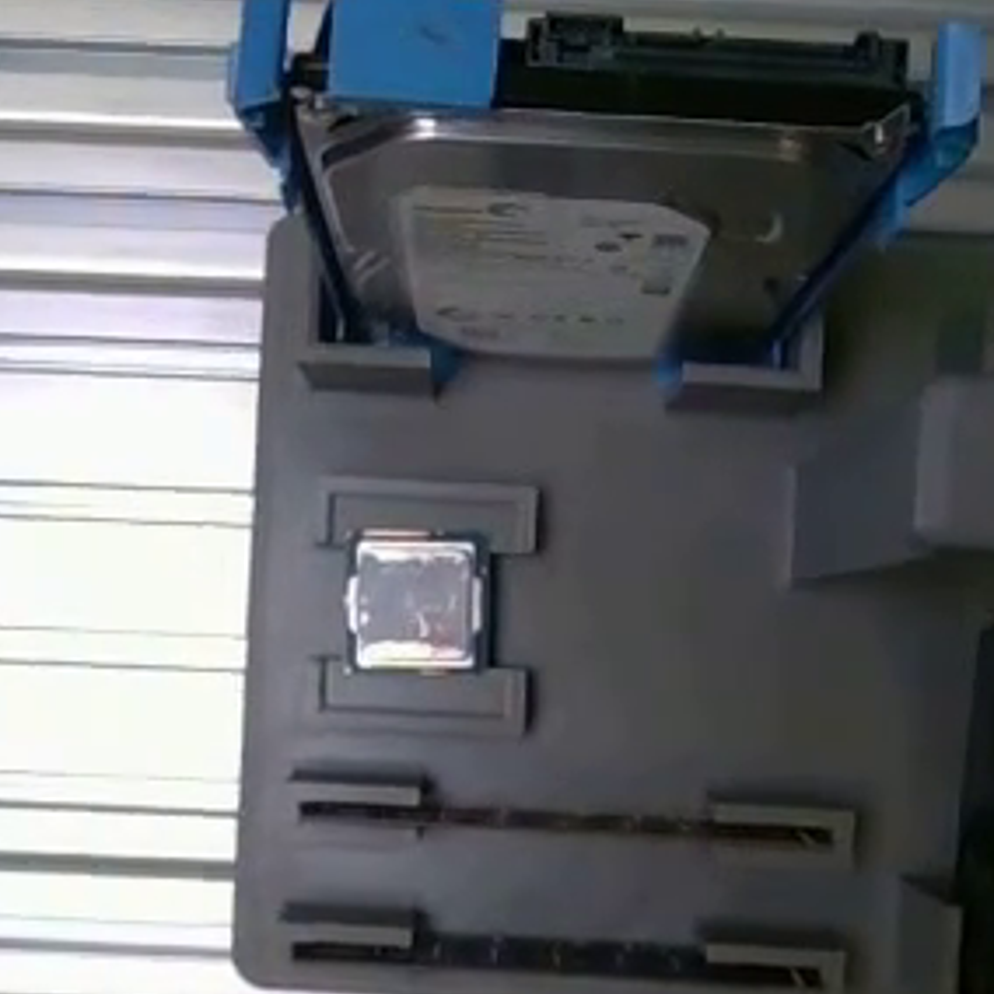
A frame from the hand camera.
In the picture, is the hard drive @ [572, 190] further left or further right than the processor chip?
right
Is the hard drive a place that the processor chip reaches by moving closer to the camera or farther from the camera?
closer
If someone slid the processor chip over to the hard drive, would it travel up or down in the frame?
up
